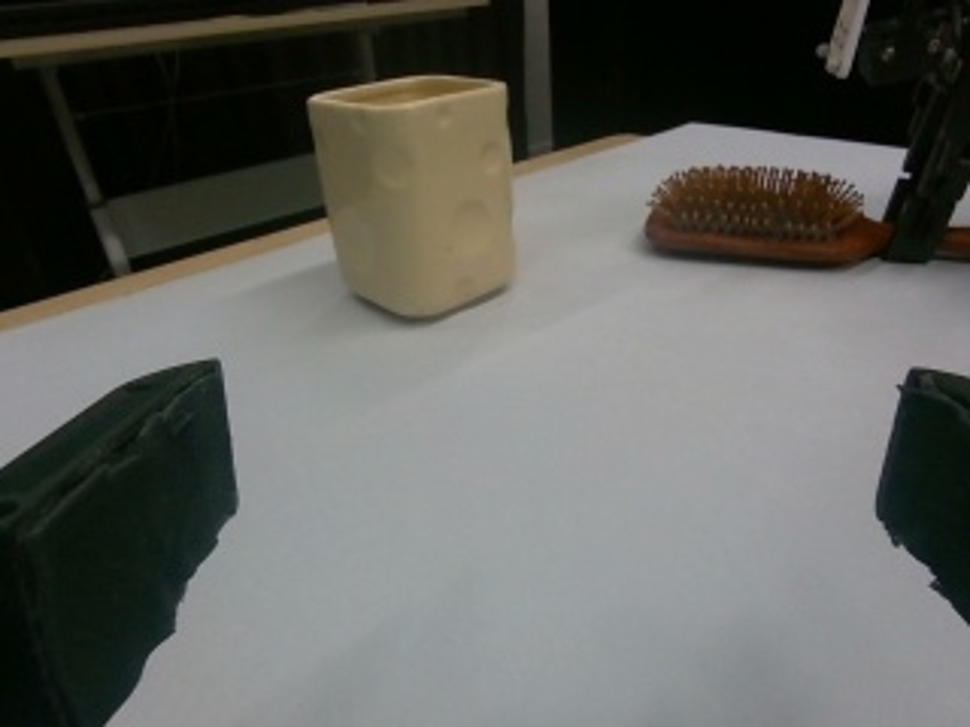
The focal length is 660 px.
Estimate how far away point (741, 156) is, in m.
0.600
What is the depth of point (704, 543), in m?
0.208
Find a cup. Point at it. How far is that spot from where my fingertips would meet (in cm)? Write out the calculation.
Where the fingertips would meet: at (550, 407), depth ≈ 11.4 cm
Cup: at (410, 131), depth ≈ 29.9 cm
Ahead = object depth − fingertip depth = 29.9 − 11.4 = 18.5 cm
Right of the fingertips ≈ -4.8 cm
Down from the fingertips ≈ -11.3 cm
Distance = √(ahead² + right² + down²) = √(18.5² + (-4.8)² + (-11.3)²) = 22.2 cm
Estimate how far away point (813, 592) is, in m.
0.189
